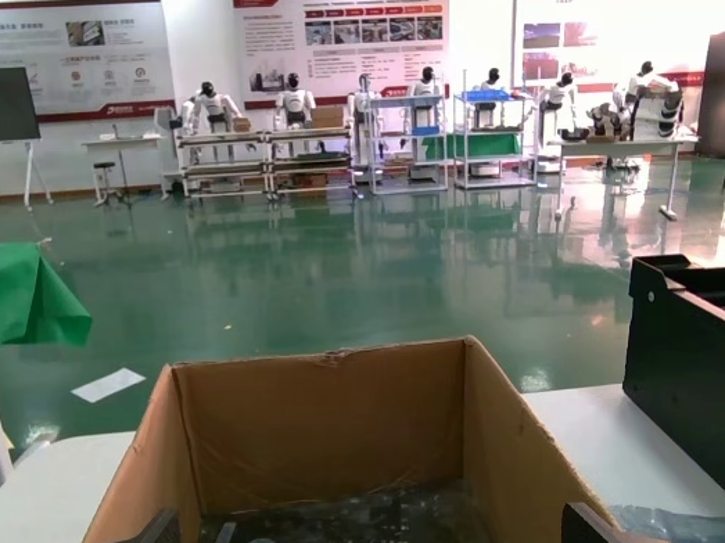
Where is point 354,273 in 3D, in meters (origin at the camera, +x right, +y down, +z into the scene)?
(-0.058, 0.017, 3.784)

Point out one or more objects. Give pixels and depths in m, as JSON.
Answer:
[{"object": "box", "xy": [329, 428], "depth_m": 0.438}]

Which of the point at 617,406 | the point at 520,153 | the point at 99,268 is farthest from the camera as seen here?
the point at 520,153

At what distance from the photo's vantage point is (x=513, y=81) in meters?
6.817

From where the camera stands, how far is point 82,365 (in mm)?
2566

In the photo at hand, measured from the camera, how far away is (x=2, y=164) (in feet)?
19.861

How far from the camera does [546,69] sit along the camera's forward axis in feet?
22.062

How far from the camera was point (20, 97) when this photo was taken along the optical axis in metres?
5.215

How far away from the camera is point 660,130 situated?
4.296 m

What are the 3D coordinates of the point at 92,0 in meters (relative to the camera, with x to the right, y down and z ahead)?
(-3.077, -3.083, 6.195)

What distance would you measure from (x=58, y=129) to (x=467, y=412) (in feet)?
23.970

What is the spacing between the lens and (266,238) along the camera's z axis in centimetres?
483.3

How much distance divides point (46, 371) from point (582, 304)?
2.821m

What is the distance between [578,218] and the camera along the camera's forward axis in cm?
506.0

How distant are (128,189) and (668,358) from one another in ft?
23.122

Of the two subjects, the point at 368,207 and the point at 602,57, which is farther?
the point at 602,57

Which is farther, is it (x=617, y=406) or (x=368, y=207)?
(x=368, y=207)

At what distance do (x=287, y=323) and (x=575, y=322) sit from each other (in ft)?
5.056
